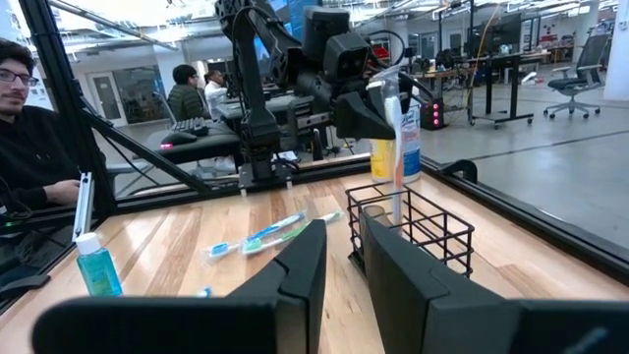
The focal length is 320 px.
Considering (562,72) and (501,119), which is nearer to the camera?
(501,119)

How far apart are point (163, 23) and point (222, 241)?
500.7 cm

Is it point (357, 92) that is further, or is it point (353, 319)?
point (357, 92)

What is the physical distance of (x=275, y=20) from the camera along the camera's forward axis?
55.5cm

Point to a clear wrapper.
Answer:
(394, 147)

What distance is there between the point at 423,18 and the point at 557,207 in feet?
12.663

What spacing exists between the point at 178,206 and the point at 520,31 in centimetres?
507.5

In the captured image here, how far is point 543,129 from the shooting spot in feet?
13.579

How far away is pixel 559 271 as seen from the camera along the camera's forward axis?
36.5 cm

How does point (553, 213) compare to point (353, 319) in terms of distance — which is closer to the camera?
point (353, 319)

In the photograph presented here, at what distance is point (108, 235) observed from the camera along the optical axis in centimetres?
61.6

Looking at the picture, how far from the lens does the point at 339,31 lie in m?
0.431

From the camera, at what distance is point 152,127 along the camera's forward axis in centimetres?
473.7

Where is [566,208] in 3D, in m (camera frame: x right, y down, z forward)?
(1.772, 0.213, 2.231)

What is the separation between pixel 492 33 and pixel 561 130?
156.0 centimetres

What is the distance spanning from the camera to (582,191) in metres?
2.435

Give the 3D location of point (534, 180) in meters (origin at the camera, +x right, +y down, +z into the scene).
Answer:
(1.893, 0.015, 2.739)

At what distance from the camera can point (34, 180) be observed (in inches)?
43.32

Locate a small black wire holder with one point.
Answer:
(407, 229)
